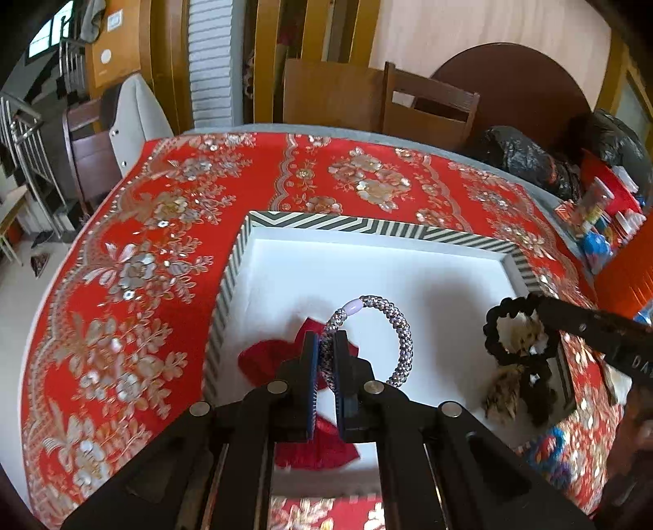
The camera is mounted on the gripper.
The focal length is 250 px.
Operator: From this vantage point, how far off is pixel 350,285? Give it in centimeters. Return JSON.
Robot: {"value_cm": 22.9}
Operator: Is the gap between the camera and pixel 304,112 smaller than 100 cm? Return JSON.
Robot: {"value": true}
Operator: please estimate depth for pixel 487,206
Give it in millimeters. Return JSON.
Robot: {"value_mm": 376}
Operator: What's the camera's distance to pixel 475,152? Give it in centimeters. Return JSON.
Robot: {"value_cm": 72.5}
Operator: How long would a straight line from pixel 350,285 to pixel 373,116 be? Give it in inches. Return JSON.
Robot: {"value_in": 31.7}
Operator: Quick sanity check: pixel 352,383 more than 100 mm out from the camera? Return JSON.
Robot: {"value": false}
